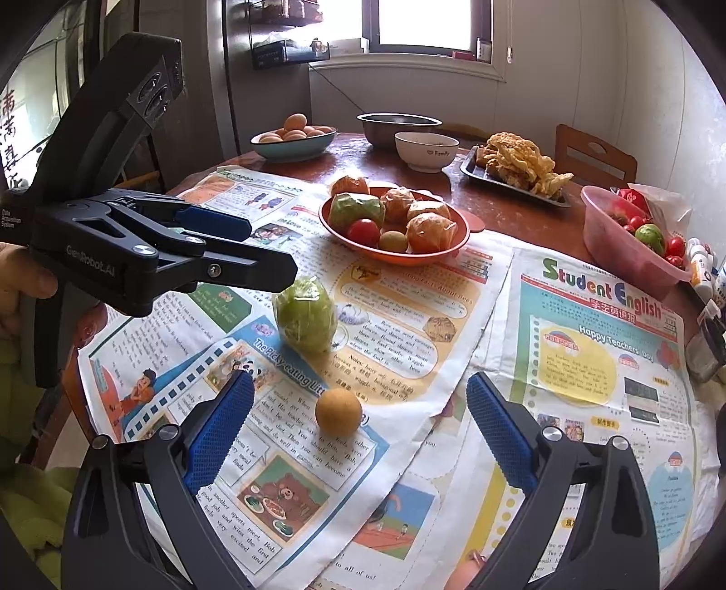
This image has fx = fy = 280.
### For the small round yellow-brown fruit at (x=338, y=412) and the orange plate at (x=427, y=261), whose distance to the camera is larger?
the orange plate

### For point (x=317, y=294) and point (x=568, y=285), whose distance to the camera is larger?
point (x=568, y=285)

### For point (x=397, y=534) and point (x=203, y=292), whose distance to the camera is larger?
point (x=203, y=292)

